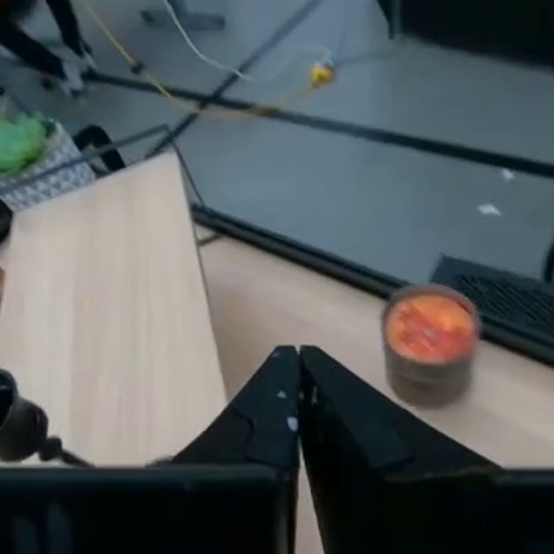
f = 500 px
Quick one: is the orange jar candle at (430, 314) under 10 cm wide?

yes

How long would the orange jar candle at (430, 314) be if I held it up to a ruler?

10 cm

